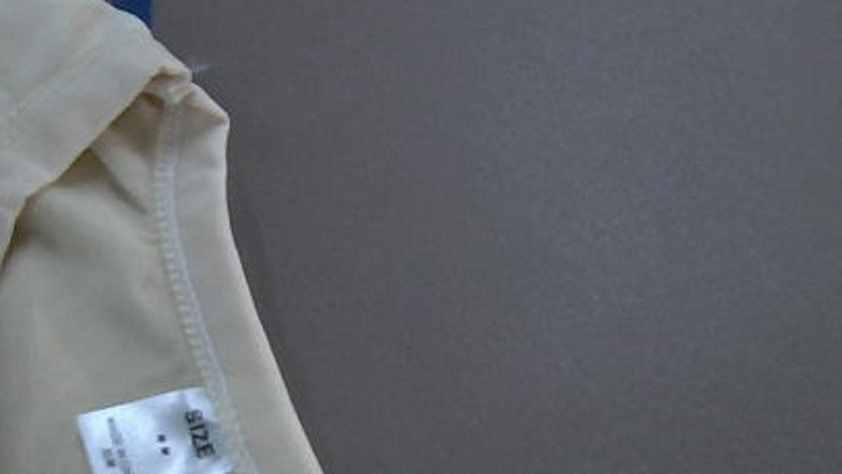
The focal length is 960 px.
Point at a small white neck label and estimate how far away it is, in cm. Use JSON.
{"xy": [156, 446], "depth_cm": 18.9}
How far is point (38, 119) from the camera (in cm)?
21.9
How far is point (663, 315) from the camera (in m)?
0.202
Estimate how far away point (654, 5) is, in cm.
23.4
